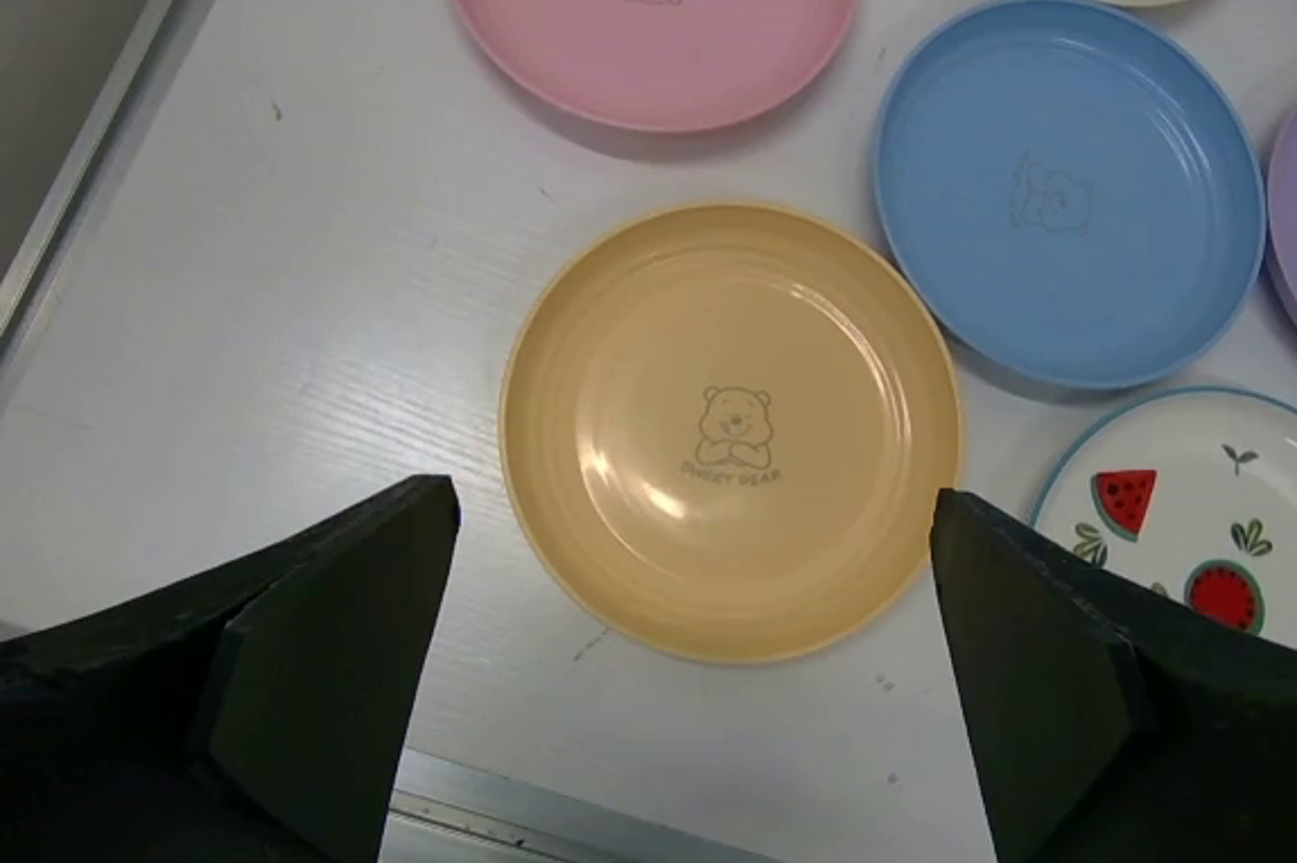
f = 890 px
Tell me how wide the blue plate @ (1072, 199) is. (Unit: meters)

0.200 m

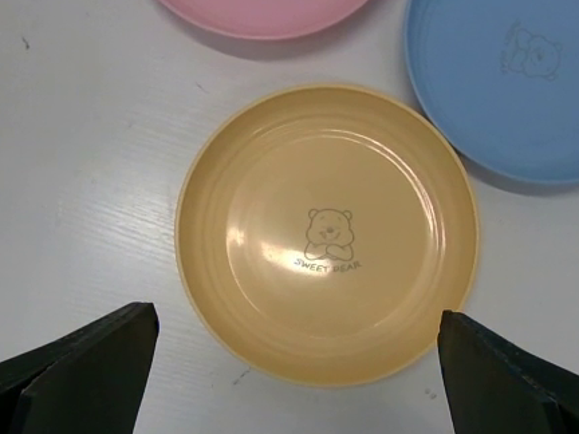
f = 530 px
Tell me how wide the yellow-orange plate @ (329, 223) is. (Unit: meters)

0.198 m

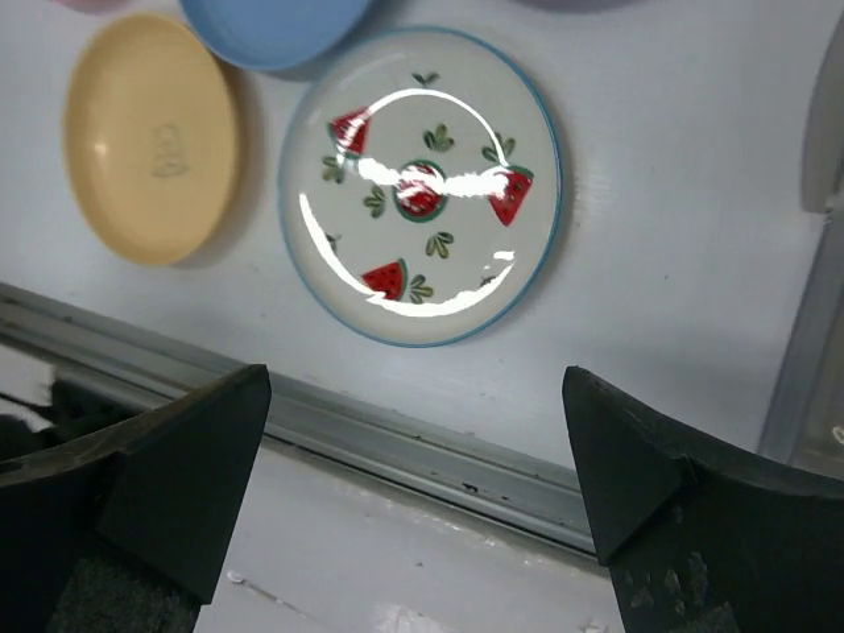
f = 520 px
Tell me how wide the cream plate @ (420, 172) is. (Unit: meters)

0.211 m

